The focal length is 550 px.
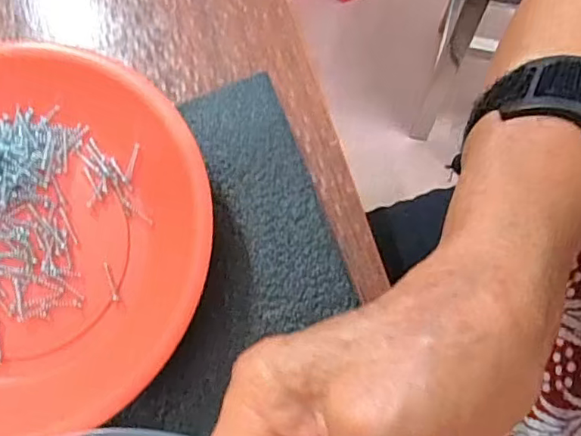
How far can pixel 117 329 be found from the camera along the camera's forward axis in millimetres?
247

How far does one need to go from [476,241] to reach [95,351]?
0.17m

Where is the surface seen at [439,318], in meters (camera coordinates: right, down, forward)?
(0.037, 0.025, 0.136)

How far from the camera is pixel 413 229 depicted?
1.391 ft

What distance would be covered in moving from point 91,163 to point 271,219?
0.10 m

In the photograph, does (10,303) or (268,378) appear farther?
(10,303)

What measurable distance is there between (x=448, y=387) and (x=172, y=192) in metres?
0.17

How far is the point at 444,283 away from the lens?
0.15 metres

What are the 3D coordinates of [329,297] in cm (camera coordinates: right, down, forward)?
(1.8, 3.8, 25.5)

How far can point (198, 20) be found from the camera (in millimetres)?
335

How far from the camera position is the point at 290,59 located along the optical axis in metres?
0.32

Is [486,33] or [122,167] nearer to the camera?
[122,167]

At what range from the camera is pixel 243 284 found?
0.26 metres

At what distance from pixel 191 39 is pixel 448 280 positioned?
23.9 cm

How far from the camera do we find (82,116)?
282 mm

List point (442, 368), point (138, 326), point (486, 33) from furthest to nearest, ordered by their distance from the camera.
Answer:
point (486, 33), point (138, 326), point (442, 368)

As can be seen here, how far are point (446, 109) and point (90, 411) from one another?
75.9cm

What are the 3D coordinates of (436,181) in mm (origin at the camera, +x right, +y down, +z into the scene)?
(220, -50, 869)

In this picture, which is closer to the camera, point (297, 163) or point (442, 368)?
point (442, 368)

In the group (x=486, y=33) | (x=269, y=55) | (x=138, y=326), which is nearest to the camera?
(x=138, y=326)

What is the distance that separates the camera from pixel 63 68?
0.28m

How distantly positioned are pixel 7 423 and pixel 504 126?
234 mm

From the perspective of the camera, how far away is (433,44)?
3.017 feet
